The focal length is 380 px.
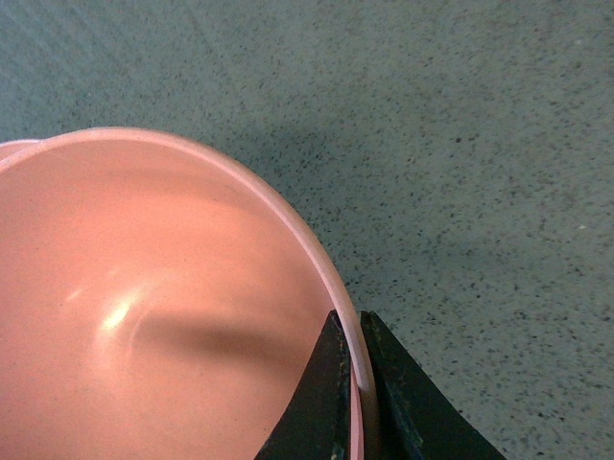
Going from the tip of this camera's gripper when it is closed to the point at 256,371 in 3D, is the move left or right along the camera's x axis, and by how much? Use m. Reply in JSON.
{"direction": "left", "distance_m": 0.026}

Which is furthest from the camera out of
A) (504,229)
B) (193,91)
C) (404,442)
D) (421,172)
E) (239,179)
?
(193,91)

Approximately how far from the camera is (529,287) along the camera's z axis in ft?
0.666

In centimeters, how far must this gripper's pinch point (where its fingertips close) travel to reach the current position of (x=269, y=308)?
4.1

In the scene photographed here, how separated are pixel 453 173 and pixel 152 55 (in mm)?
282

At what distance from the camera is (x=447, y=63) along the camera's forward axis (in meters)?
0.259

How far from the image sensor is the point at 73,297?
0.478 ft

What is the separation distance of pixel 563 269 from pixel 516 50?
0.485ft

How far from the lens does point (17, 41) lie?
0.404m

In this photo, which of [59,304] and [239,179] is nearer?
[239,179]

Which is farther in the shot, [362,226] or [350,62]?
[350,62]

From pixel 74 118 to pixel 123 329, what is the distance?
278 mm

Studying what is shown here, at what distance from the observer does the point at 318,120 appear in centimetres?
27.2

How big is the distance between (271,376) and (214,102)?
0.780 ft

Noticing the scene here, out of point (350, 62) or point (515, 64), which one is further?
point (350, 62)

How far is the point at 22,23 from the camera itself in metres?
0.412

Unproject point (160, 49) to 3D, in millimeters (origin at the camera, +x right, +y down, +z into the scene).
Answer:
(-132, -167, 341)

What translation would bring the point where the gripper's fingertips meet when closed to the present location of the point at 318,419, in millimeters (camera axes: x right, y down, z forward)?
(-6, 8, -37)

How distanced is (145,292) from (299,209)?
0.128 m

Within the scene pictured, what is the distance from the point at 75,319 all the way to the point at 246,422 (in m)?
0.077

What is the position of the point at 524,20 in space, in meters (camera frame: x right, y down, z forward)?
(0.146, -0.144, 0.254)

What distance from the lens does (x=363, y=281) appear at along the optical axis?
22.8 centimetres

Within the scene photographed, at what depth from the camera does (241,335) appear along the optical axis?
0.459 ft

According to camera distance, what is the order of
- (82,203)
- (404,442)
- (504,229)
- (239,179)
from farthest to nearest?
1. (504,229)
2. (82,203)
3. (239,179)
4. (404,442)

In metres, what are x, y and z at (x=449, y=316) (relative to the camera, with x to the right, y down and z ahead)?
(0.078, 0.045, 0.209)

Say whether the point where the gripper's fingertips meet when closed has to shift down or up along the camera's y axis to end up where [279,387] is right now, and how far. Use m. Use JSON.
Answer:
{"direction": "down", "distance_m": 0.032}

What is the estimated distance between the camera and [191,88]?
315mm
